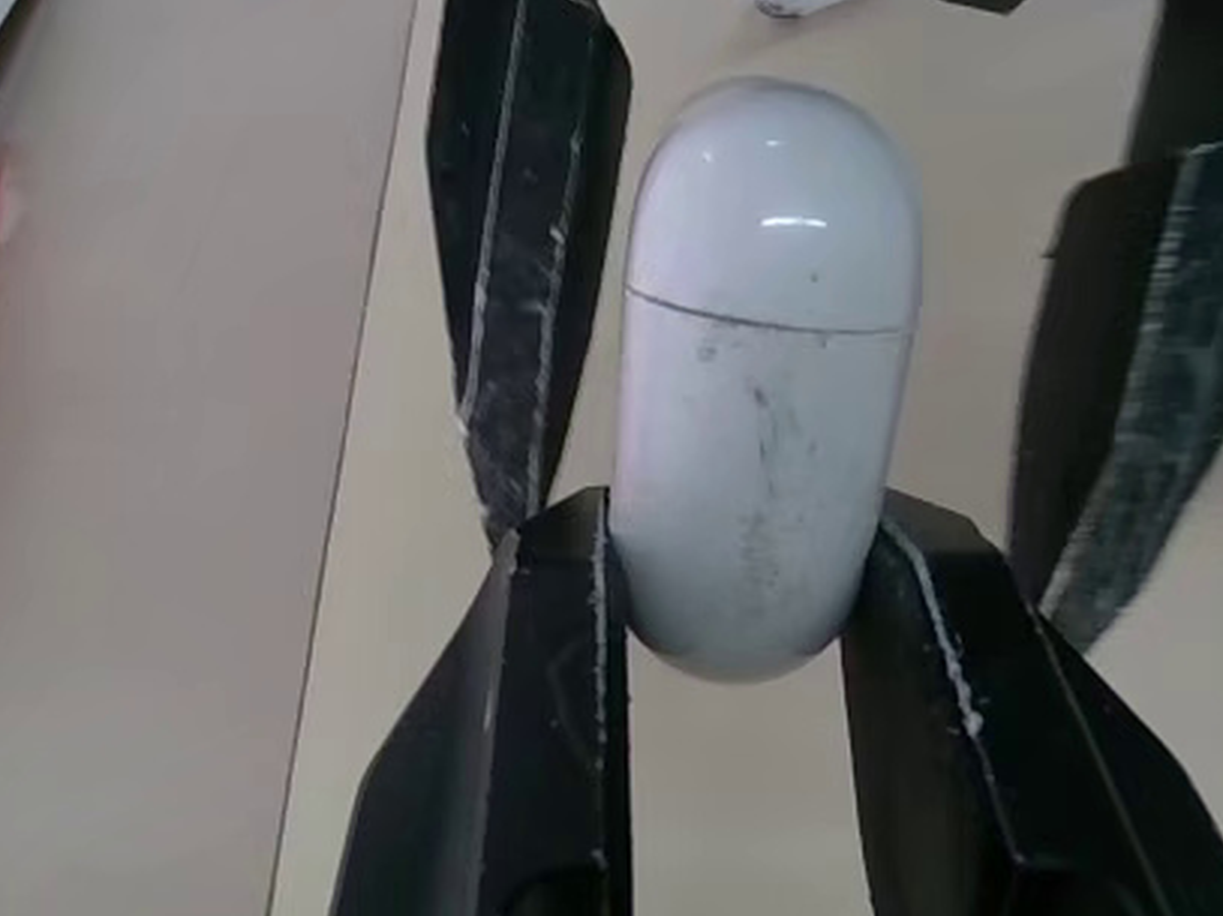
Tell me how wide the white earbud case is. In meters, please. No need to be exact. Roughly 0.02 m
How far is the white earbud case from where the picture was taken in meters? No need to be exact. Roughly 0.08 m
